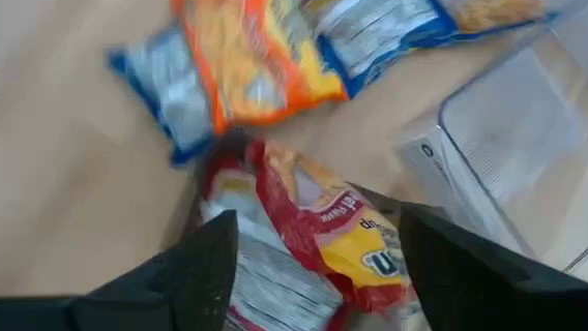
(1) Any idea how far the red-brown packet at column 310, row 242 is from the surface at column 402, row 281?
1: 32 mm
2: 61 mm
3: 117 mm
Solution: 2
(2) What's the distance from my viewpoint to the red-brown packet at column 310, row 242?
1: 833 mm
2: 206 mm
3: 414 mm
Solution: 2
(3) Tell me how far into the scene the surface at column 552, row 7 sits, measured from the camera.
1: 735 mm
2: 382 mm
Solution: 2
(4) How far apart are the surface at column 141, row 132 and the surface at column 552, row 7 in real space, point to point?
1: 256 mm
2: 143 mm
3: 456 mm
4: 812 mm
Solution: 3
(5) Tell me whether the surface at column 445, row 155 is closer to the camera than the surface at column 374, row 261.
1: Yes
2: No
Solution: 2
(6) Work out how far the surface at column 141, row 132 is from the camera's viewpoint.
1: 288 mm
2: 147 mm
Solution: 1
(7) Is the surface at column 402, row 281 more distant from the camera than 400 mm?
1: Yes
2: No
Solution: 2
